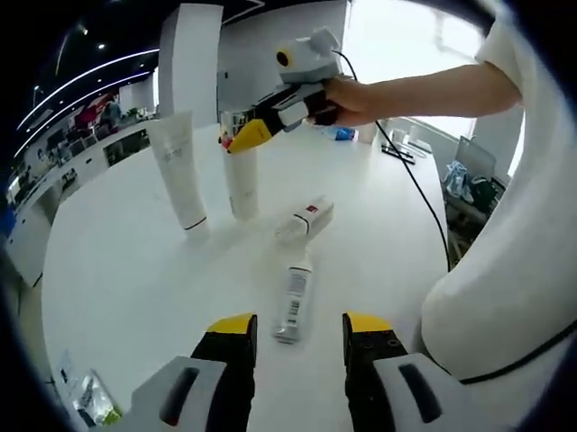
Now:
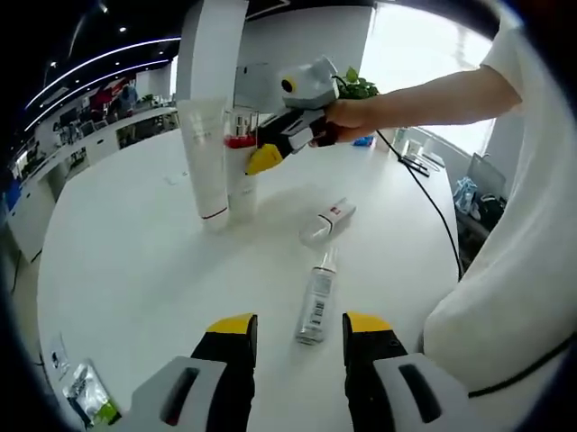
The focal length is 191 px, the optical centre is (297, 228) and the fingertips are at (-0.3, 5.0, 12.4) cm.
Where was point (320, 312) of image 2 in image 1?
[295, 311]
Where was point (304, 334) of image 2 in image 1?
[281, 333]
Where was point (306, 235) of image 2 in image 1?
[282, 236]
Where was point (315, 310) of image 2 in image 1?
[291, 310]
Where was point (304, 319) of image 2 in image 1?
[281, 319]
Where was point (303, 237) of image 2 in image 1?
[279, 238]
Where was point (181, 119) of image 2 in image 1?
[152, 139]
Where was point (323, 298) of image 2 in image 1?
[298, 297]
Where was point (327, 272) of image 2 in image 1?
[302, 271]
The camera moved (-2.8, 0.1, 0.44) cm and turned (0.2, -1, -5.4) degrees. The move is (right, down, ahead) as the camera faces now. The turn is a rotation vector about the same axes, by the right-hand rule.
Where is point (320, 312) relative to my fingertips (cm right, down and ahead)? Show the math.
Match in image 1: (295, 311)
Lens distortion: small
With the camera's turn undone = (295, 311) rotated by (-0.2, 1, 5.4) degrees = (290, 311)
Shift in x = 290 - 320 = -30 px
Pixels from centre = 290 - 297 = -7 px
Depth = (focal length * move right - pixels from centre * move ahead) / shift = (191 * (-2.8) - (-7) * 0.44) / (-30) = (-534.8 - (-3.08)) / (-30) = -531.72 / (-30) = 17.7 cm
Right of the camera: about 2.3 cm
Down from the camera: about 8.4 cm
From the fingertips = (right, down, depth) - fingertips = (2.3, 8.4, 17.7) - (-0.3, 5.0, 12.4) = (2.6, 3.4, 5.3) cm
Would the fingertips close on that exact spot? no
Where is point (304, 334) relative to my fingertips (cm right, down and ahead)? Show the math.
Match in image 1: (281, 333)
Lens distortion: too large to triangulate
Depth by eye: about 15.6 cm
Right of the camera: about 0.7 cm
Down from the camera: about 9.7 cm
From the fingertips = (right, down, depth) - fingertips = (0.7, 9.7, 15.6) - (-0.3, 5.0, 12.4) = (1.0, 4.7, 3.2) cm
Would the fingertips close on that exact spot? no
